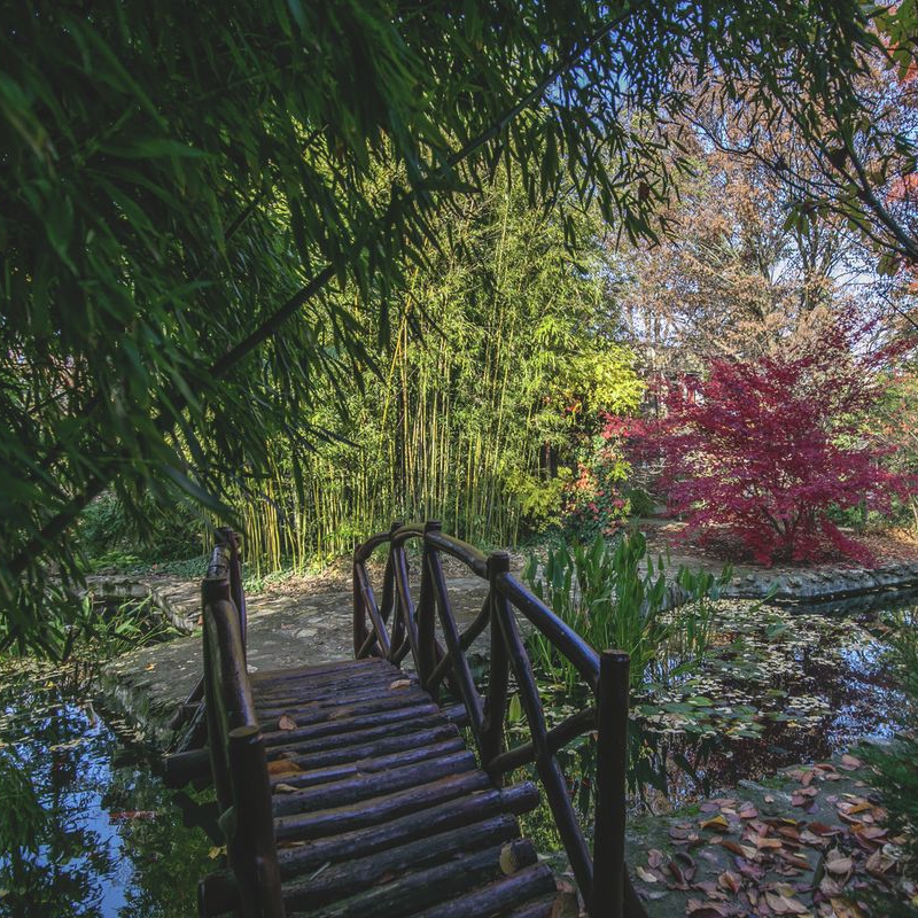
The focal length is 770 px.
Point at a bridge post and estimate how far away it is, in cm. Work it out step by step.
Location: (495, 663)
Edge pixels: (495, 782), (500, 551)
Apparent size = √((500 - 495)² + (782 - 551)²) = 231 px
Physical size ≈ 97.3 cm
Depth = focal length × physical size / apparent size = 770 × 97.3 / 231 = 324.3 cm
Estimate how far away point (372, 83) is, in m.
2.125
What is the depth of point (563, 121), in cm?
282.1
